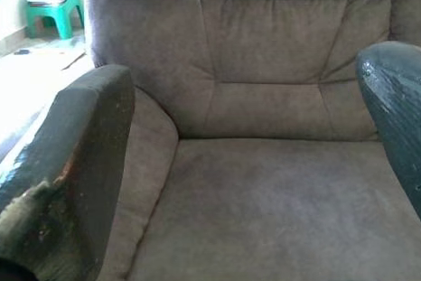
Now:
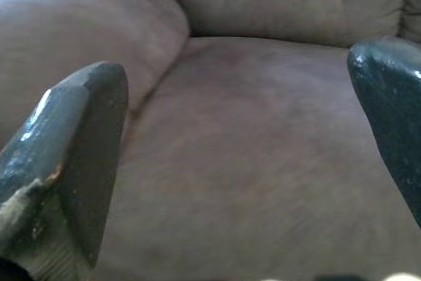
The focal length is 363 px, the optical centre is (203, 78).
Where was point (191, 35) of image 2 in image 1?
[179, 140]
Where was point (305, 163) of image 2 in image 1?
out of view
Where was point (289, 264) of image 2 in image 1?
out of view
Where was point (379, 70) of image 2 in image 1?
on the gripper
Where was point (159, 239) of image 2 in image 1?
out of view
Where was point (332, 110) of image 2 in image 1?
[315, 246]
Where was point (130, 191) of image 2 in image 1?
out of view
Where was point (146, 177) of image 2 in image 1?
out of view
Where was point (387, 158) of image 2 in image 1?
on the gripper
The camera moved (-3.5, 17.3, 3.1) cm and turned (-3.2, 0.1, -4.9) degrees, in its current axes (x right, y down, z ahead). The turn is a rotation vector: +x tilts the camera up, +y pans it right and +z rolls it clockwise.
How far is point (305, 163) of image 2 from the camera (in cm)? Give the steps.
Match in image 1: out of view, so can't triangulate
Depth: about 40.1 cm
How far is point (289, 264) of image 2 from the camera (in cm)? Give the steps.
Match in image 1: out of view, so can't triangulate
Depth: about 35.0 cm
